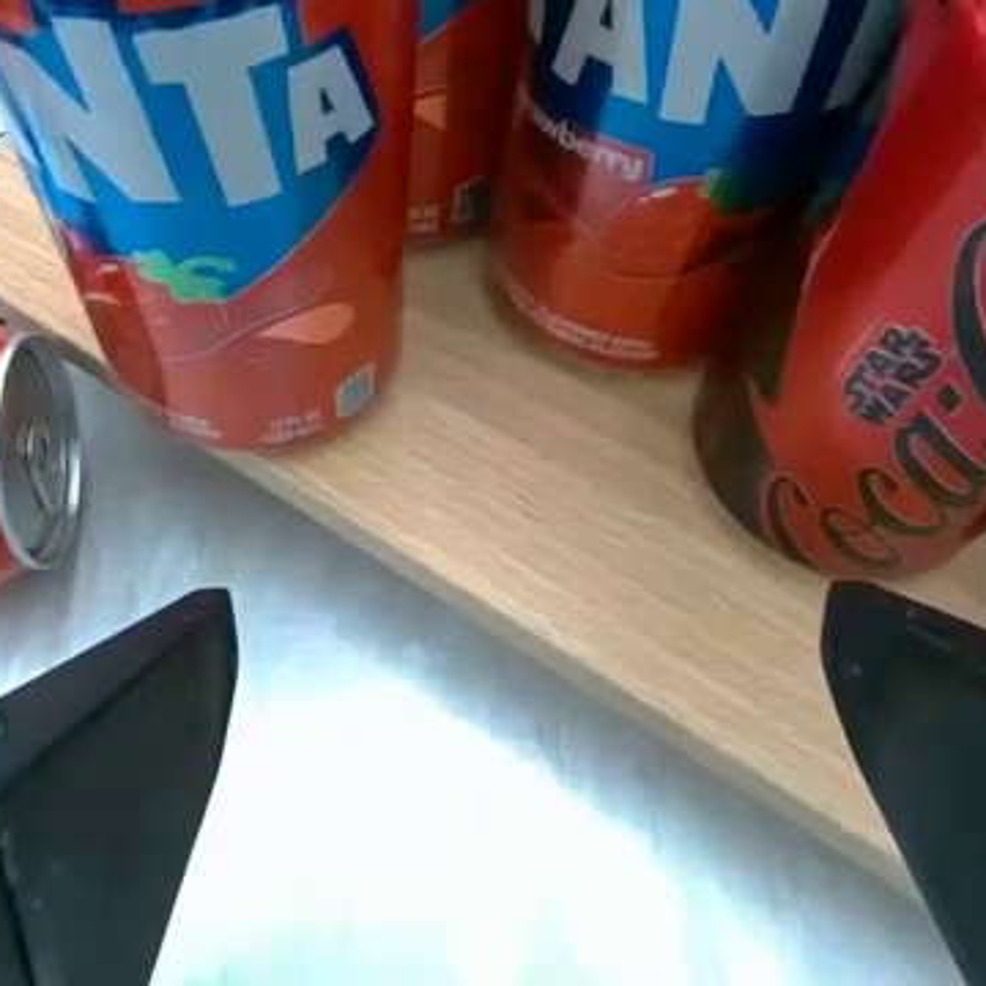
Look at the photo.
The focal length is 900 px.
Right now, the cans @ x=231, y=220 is 75 millimeters from the gripper tips.
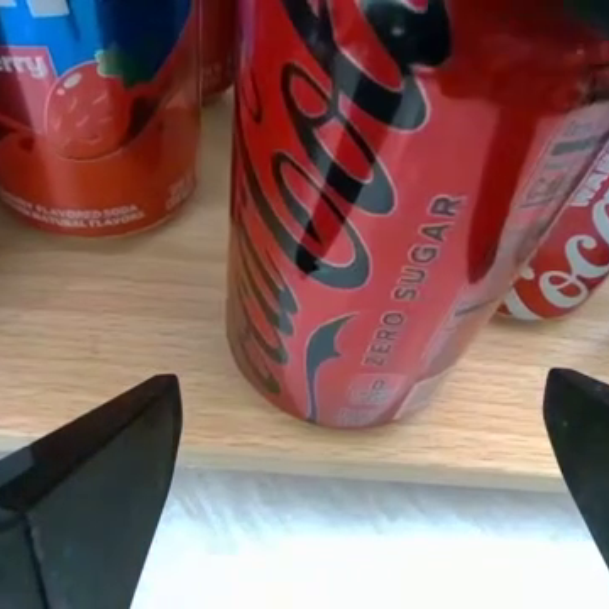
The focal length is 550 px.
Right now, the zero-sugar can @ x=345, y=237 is 35 millimeters from the gripper tips.
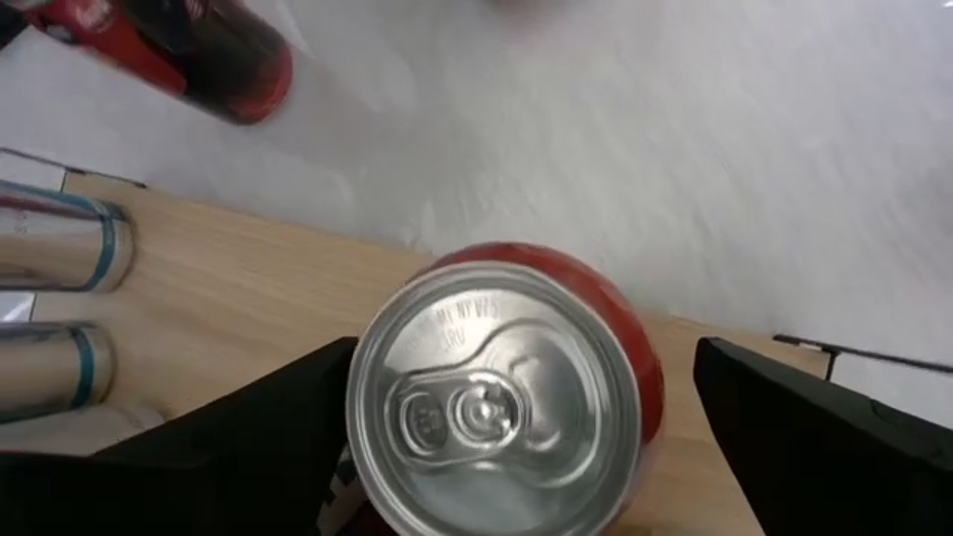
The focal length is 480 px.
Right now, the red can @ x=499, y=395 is 31 millimeters from the gripper tips.
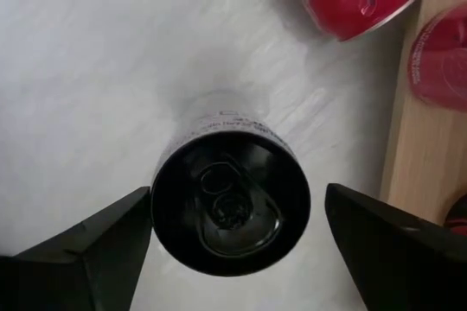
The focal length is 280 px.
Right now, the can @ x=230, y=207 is 7 millimeters from the gripper tips.
